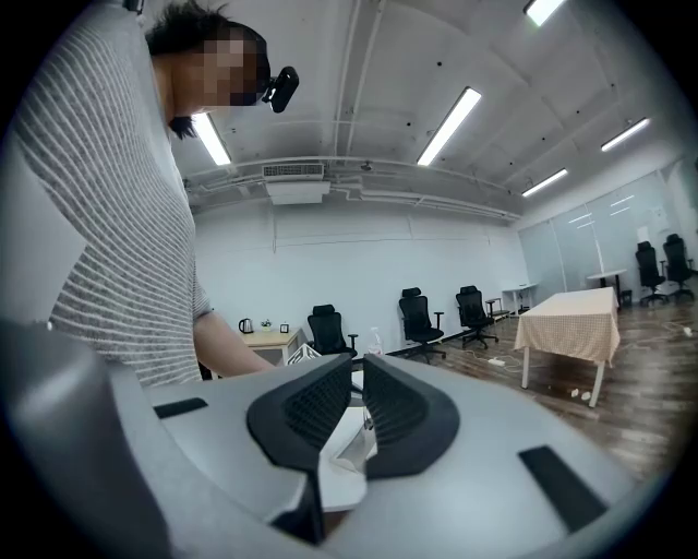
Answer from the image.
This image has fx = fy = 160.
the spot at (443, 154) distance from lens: 2.67 meters.
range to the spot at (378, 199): 2.64 meters.
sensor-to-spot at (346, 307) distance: 2.68 meters.
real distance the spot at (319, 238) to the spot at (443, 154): 3.02 meters.
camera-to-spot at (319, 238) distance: 2.77 meters.
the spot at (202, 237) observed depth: 2.36 meters.
